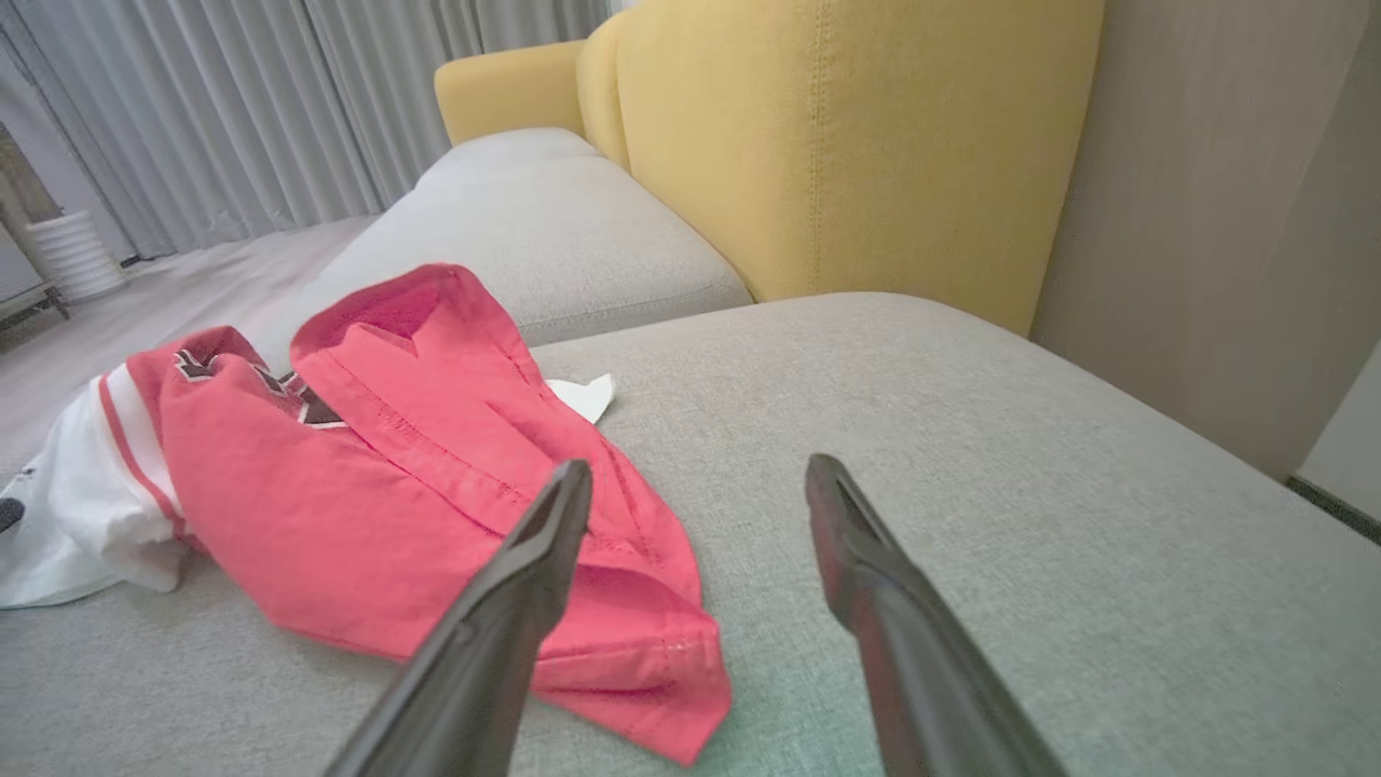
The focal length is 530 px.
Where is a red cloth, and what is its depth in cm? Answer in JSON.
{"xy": [352, 514], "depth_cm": 17.7}
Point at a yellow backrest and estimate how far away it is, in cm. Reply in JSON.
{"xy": [846, 131], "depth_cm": 45.2}
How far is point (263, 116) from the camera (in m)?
2.764
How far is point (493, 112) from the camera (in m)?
2.335
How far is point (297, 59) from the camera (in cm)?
268.1
